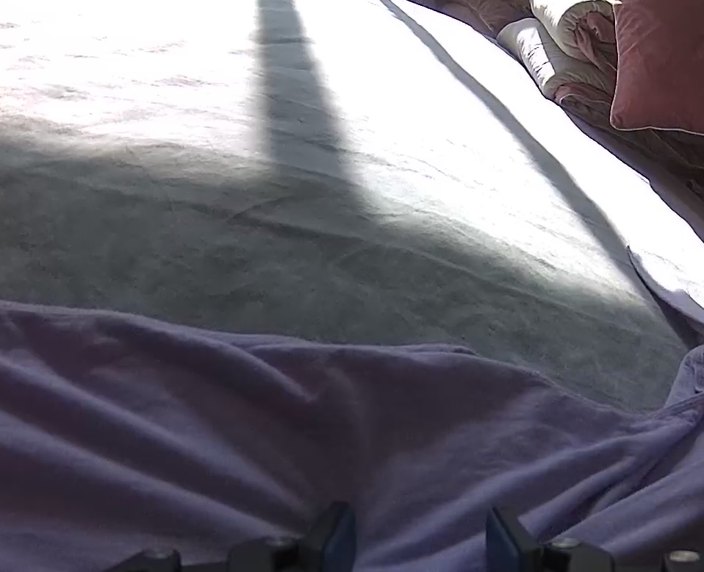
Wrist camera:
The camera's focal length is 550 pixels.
Question: From the camera, how far is pixel column 550, row 342?
Answer: approx. 278 mm

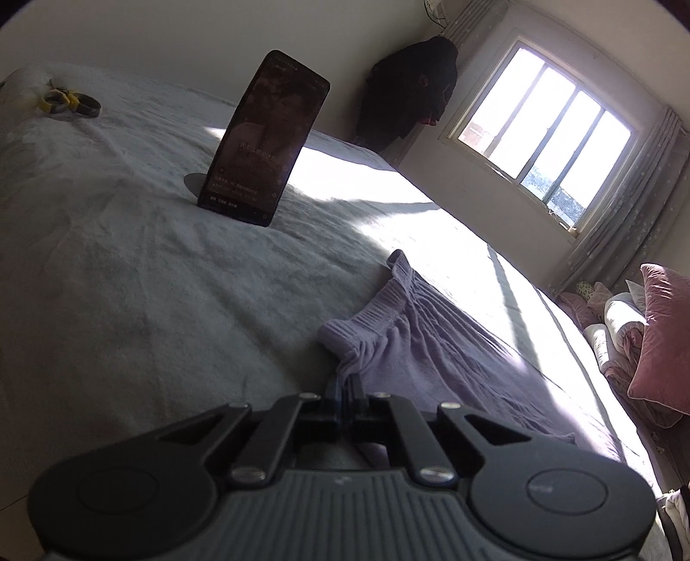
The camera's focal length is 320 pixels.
Question: From the camera, how far is pixel column 342, row 131?
Answer: approx. 2232 mm

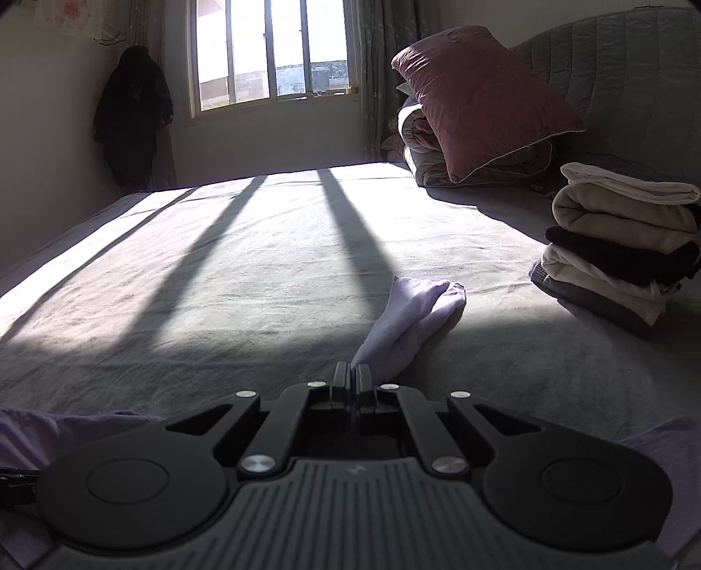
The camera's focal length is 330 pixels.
Question: From the camera, how far is pixel column 608, row 287?
Answer: approx. 284 mm

